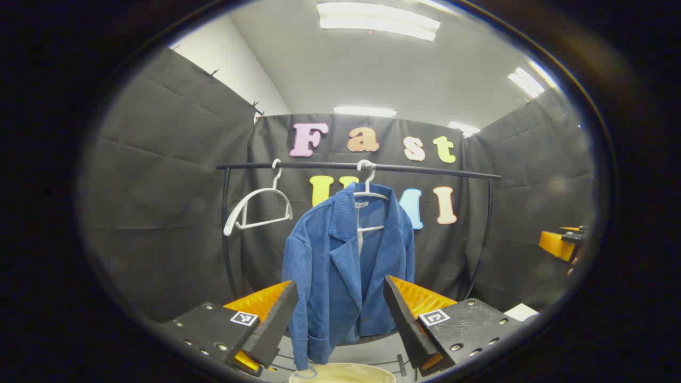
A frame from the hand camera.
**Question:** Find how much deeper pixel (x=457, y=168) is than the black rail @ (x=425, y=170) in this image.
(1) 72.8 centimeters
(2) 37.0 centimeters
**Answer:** 1

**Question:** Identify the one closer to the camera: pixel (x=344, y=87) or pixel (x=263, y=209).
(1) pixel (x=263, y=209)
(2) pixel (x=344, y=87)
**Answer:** 1

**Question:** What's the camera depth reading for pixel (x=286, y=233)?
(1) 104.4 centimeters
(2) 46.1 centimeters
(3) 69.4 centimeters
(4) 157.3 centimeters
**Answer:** 1

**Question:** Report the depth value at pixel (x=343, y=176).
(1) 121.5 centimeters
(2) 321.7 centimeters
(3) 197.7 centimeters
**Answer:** 1

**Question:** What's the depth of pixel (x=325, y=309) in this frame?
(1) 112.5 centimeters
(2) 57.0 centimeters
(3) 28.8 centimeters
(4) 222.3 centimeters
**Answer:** 3

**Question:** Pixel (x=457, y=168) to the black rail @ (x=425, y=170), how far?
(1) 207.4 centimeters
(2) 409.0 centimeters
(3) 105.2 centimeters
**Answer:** 3

